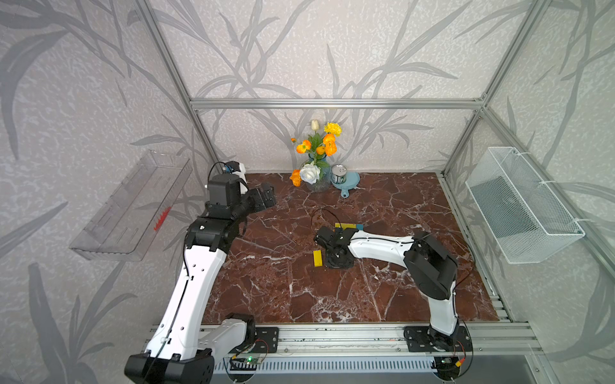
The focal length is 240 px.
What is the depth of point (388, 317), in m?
0.798
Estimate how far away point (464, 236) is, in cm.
101.1
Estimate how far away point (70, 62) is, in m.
0.532
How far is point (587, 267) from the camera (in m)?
0.609
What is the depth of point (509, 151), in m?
0.810
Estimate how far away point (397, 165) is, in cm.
125.9
